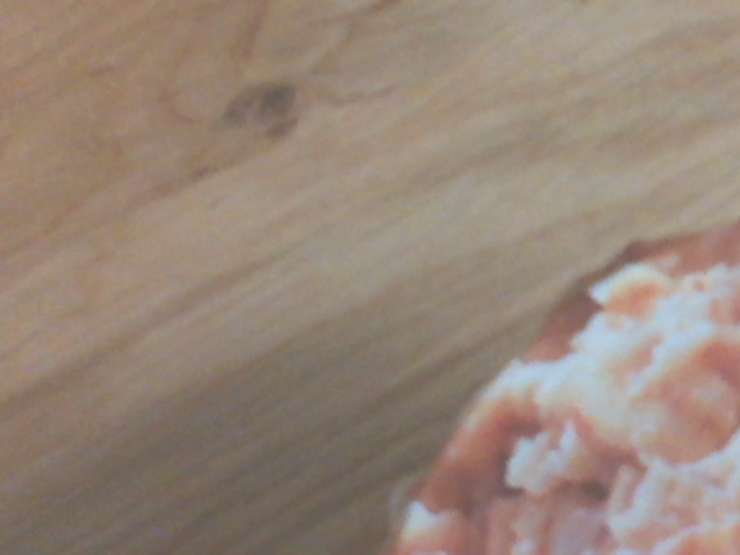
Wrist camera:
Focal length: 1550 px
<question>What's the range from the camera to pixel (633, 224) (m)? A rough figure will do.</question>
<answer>0.23m</answer>
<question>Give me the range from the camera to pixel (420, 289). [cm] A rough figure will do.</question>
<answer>23cm</answer>
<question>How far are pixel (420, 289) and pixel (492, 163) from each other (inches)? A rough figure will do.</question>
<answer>1in</answer>
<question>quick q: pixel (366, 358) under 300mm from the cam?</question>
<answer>yes</answer>
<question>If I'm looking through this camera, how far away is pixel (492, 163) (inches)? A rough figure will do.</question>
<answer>10in</answer>
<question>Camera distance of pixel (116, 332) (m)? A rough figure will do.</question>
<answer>0.24m</answer>
